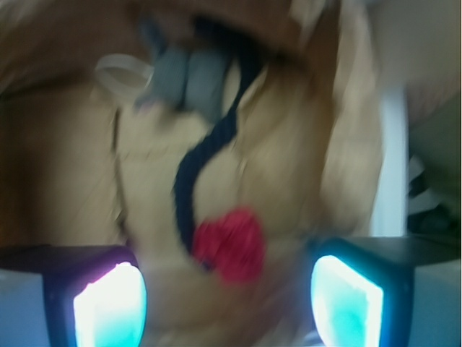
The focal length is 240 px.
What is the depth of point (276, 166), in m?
0.212
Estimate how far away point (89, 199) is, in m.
0.195
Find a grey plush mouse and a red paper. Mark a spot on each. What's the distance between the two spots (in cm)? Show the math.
Grey plush mouse: pixel (189, 75), depth ≈ 16.6 cm
Red paper: pixel (229, 242), depth ≈ 17.3 cm
Difference across the image ≈ 12.2 cm
Depth difference = 17.3 - 16.6 = 0.7 cm
Distance = sqrt(difference across the image^2 + depth difference^2) = sqrt(12.2^2 + 0.7^2) = 12.2 cm
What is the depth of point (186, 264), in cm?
21.0
